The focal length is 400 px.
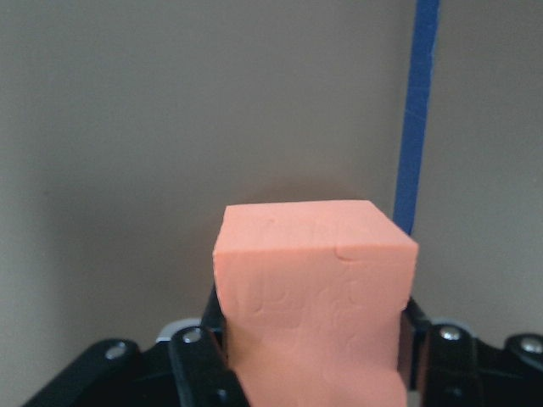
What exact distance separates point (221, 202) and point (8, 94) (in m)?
0.10

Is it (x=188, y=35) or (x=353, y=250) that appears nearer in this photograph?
(x=353, y=250)

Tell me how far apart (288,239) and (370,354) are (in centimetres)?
4.7

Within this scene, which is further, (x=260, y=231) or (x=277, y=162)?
(x=277, y=162)

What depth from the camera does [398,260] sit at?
0.402 feet

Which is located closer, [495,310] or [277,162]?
[277,162]

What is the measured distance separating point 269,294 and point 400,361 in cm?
4.9

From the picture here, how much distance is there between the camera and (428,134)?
16.9 cm

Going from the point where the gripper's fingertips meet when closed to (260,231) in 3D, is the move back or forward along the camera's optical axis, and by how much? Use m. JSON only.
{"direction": "back", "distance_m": 0.023}

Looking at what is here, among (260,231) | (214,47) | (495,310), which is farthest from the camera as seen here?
(495,310)

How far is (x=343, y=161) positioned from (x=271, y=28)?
61 millimetres

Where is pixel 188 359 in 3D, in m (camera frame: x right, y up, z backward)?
(-0.022, -0.039, -0.099)

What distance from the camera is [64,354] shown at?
187 mm

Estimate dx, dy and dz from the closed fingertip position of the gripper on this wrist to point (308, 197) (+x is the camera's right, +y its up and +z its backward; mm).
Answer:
(2, 41, -15)

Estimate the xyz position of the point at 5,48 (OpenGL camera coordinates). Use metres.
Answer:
(-0.106, 0.060, -0.154)

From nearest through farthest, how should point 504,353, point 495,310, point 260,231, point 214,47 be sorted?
point 504,353 → point 260,231 → point 214,47 → point 495,310

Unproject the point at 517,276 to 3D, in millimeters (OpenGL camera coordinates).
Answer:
(114, -36, -188)

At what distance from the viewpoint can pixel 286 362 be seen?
130mm

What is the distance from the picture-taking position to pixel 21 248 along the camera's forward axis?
174mm

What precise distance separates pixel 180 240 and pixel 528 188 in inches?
6.19

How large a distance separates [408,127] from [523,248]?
8.1 cm

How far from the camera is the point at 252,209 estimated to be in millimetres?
162

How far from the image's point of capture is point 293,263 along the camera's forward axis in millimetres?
121

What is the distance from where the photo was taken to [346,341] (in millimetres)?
129

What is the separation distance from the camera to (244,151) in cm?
16.8

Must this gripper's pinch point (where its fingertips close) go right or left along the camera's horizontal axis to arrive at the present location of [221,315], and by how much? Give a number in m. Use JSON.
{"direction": "left", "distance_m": 0.030}

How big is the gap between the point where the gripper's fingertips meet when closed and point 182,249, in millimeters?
60
